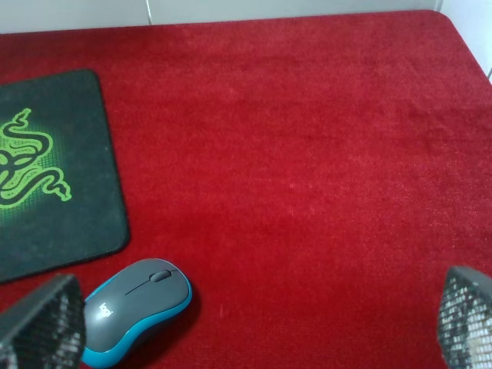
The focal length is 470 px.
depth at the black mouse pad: 44.8 cm
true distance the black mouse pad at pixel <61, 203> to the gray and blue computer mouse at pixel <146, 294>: 15.1 cm
